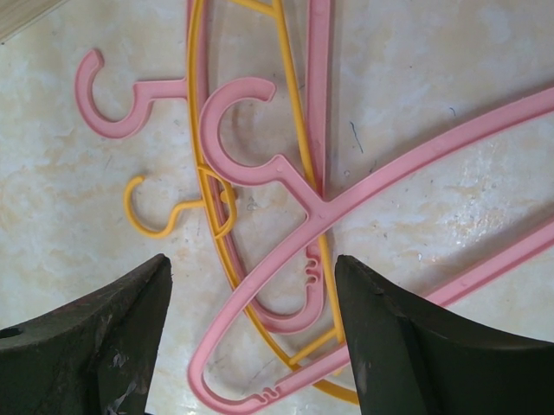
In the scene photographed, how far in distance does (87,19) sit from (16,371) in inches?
13.47

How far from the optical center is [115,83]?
0.32 meters

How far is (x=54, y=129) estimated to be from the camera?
0.35m

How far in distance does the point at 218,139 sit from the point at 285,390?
0.22 m

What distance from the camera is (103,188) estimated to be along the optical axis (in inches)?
13.92

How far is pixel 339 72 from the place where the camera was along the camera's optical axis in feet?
0.89

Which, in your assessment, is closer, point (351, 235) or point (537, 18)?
point (537, 18)

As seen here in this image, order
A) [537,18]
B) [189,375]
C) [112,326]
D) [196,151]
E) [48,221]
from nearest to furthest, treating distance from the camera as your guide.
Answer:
1. [112,326]
2. [537,18]
3. [196,151]
4. [189,375]
5. [48,221]

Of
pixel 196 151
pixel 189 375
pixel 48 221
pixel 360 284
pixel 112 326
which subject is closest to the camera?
pixel 112 326

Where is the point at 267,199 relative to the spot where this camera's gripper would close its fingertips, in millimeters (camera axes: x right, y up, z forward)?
(1, 28, 162)

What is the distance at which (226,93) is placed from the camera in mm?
269

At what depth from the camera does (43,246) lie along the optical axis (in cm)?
39.6

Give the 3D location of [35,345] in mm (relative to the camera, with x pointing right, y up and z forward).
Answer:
(-40, -23, 61)

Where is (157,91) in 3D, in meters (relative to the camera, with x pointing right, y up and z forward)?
(-0.100, 0.097, 0.308)

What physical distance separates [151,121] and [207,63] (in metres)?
0.07

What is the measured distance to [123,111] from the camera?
326 mm

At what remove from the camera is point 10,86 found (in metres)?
0.35

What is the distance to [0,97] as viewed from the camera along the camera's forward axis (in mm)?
359

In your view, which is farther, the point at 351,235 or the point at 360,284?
the point at 351,235

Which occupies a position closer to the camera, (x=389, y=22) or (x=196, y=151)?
(x=389, y=22)

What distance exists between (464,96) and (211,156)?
182mm

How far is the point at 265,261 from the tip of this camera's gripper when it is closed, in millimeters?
148

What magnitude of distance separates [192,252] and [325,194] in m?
0.14

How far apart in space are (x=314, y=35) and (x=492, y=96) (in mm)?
126

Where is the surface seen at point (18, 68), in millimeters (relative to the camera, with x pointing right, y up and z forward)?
(-246, 132, 345)

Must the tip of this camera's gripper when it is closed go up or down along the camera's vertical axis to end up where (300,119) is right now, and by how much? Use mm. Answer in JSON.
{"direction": "up", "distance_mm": 84}

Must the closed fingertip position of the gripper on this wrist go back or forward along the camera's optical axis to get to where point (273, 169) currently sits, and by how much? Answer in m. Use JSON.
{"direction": "forward", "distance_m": 0.129}
